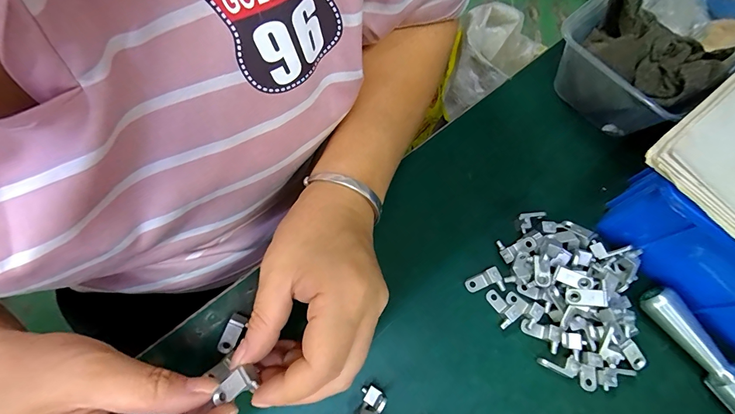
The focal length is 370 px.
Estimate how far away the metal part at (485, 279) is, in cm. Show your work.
Opposite edges: (464, 284), (504, 284)
Actual size ≈ 2.7 cm
Size in pixels = 504 - 464 = 40 px
Distance from the camera = focal length · actual size / size in pixels = 370 · 2.7 / 40 = 25.0 cm
